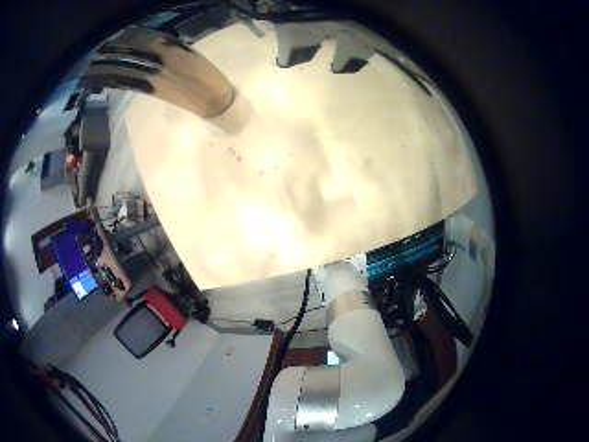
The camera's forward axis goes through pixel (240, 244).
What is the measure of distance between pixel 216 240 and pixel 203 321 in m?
1.710

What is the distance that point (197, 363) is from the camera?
4.128ft

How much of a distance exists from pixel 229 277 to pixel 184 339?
1.764 metres

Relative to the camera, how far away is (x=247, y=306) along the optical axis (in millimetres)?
1421

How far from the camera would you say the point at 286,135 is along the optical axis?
0.657ft

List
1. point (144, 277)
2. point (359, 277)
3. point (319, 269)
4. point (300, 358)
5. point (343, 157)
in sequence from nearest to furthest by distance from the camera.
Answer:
point (343, 157) → point (359, 277) → point (319, 269) → point (300, 358) → point (144, 277)

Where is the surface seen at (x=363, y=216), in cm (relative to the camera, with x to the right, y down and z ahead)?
(22.7, -5.4, 20.4)

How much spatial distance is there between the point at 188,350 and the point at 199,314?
509 millimetres

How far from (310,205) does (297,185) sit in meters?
0.045

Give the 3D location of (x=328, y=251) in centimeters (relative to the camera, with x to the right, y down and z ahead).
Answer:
(17.5, 1.3, 25.5)

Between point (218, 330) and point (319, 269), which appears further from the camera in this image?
point (218, 330)

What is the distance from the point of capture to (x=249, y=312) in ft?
4.735

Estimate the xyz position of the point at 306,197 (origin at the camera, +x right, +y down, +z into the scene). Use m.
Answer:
(0.117, -0.087, 0.234)

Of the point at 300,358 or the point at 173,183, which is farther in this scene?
the point at 300,358

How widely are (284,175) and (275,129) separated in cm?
9.1

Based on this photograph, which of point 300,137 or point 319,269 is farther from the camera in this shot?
point 319,269

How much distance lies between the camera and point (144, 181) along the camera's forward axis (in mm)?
356

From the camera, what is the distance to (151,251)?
5.578ft

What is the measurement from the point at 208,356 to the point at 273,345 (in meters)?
0.814

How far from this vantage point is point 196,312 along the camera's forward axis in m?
1.599

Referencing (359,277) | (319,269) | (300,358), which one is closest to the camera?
(359,277)

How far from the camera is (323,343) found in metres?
1.072

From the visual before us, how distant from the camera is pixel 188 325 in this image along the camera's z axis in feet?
5.552
